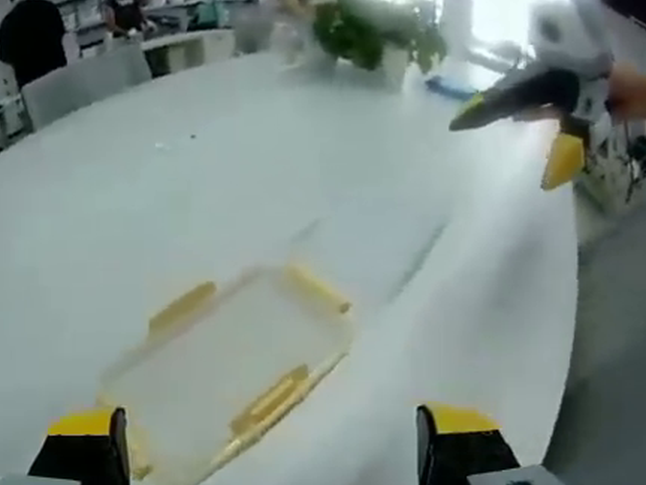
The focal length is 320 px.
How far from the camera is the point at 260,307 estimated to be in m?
0.246

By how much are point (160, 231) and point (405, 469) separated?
0.311 meters

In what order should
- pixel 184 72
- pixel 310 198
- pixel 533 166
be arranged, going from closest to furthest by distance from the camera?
1. pixel 310 198
2. pixel 533 166
3. pixel 184 72

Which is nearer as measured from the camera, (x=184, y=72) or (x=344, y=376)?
(x=344, y=376)

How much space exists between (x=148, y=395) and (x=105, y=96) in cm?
97.8

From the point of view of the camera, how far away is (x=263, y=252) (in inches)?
11.48

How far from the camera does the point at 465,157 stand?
48.4 centimetres

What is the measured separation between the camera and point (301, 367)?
0.586 feet

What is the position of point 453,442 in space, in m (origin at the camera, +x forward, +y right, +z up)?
(0.076, 0.042, -0.058)

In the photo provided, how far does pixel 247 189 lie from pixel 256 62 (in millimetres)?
833

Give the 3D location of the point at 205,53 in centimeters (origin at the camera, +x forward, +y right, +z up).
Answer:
(255.6, -106.3, 188.1)

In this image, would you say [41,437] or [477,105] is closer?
[41,437]

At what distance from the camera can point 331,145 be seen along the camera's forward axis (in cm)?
46.2

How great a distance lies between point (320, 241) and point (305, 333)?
0.336 ft

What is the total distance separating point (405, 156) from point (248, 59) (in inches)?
34.30

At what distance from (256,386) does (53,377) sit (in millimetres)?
173

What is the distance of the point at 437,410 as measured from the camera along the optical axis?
0.097 m

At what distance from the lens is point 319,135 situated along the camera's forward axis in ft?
1.603

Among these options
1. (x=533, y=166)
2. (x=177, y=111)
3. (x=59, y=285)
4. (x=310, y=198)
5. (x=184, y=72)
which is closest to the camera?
(x=59, y=285)

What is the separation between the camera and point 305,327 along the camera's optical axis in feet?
0.777

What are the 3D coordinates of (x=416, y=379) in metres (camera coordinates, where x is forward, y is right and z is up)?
(0.211, 0.072, -0.098)

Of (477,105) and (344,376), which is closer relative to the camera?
(344,376)

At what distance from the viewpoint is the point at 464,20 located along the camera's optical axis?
2.889 metres
